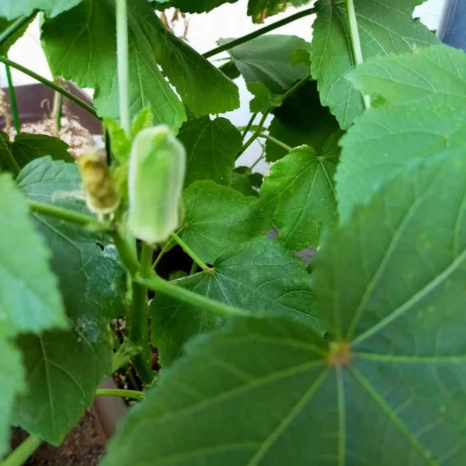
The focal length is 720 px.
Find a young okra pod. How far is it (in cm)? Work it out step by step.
Position in the image: (156, 184)
Edges: (150, 243), (160, 126)
Size in the image = √((160 − 150)² + (243 − 126)²) = 117 px
Actual size ≈ 4.8 cm
Depth = focal length × actual size / size in the image = 720 × 4.8 / 117 = 29.5 cm
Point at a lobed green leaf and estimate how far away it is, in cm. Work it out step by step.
Position in the image: (239, 288)
Edges: (151, 325), (304, 267)
Size in the image = √((304 − 151)² + (325 − 267)²) = 164 px
Actual size ≈ 10.3 cm
Depth = focal length × actual size / size in the image = 720 × 10.3 / 164 = 45.2 cm
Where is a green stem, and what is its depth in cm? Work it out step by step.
Position in the image: (141, 319)
Edges: (142, 243), (142, 381)
Size in the image = 381 − 243 = 138 px
Actual size ≈ 7.7 cm
Depth = focal length × actual size / size in the image = 720 × 7.7 / 138 = 40.2 cm
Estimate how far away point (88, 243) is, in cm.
37.5
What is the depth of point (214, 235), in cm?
53.3
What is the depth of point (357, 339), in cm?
31.9
